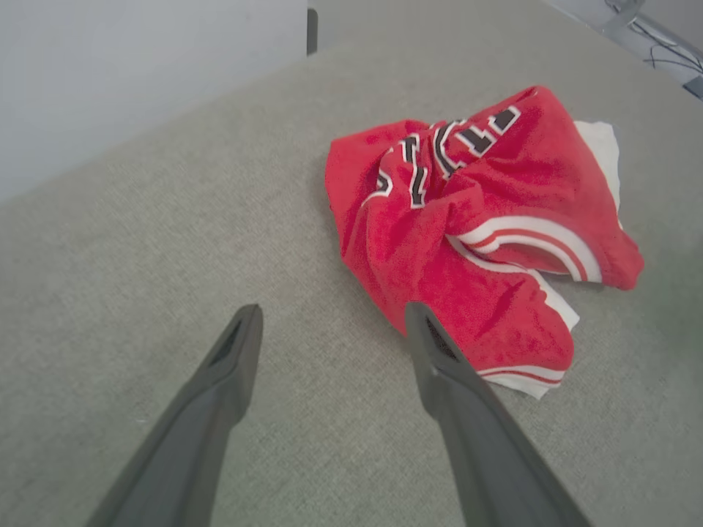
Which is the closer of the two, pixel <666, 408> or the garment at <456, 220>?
garment at <456, 220>
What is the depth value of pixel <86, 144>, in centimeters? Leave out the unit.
37.9
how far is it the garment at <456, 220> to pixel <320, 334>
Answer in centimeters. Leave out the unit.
10.2
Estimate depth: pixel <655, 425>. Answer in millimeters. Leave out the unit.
232
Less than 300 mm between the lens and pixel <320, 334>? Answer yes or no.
Yes.
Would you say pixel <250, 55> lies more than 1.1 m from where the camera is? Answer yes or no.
No.
